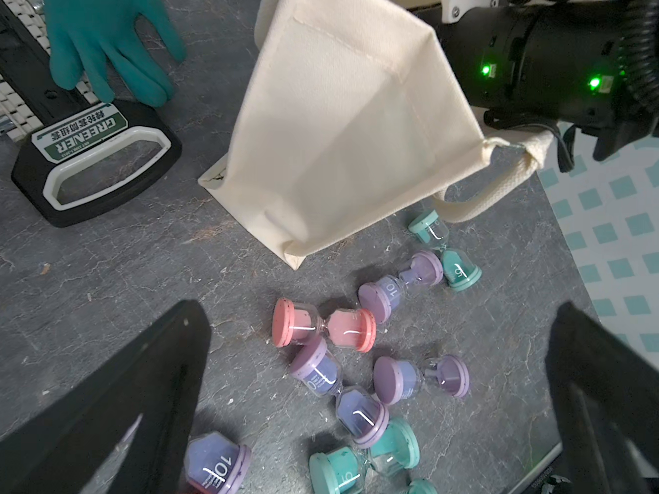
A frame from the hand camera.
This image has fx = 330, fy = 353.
depth at the spot at (28, 4) = 270 millimetres
depth at the spot at (636, 439) = 69 millimetres
depth at the spot at (181, 89) = 332 millimetres
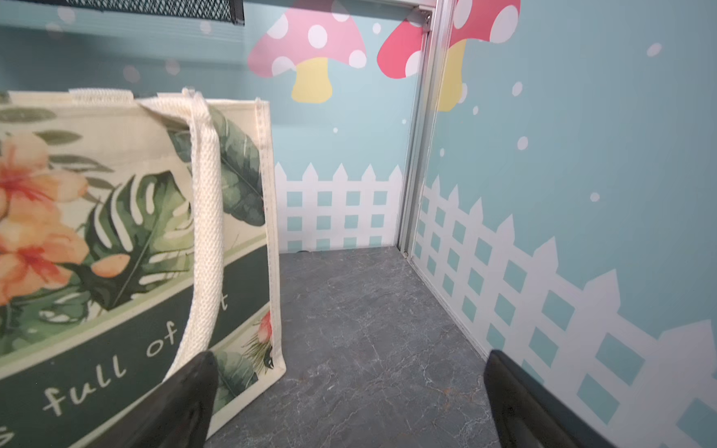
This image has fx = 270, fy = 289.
depth at the spot at (580, 338) = 286 millimetres
depth at the spot at (620, 320) = 253 millimetres
depth at the spot at (47, 125) = 117 millimetres
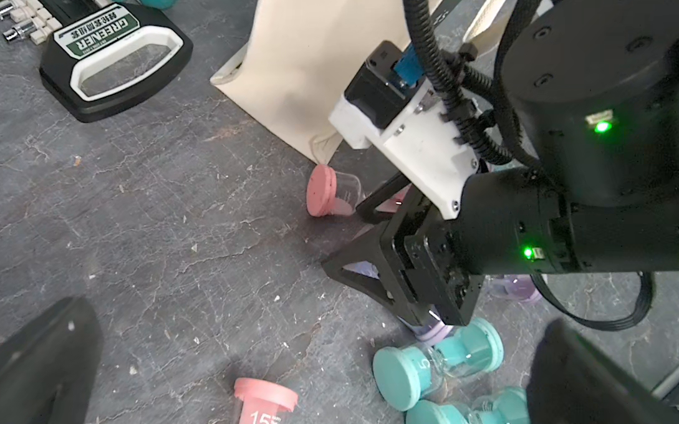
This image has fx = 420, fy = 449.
depth at the spot at (163, 82) = 364 millimetres
depth at the spot at (473, 239) = 252 millimetres
depth at the spot at (190, 23) = 427 millimetres
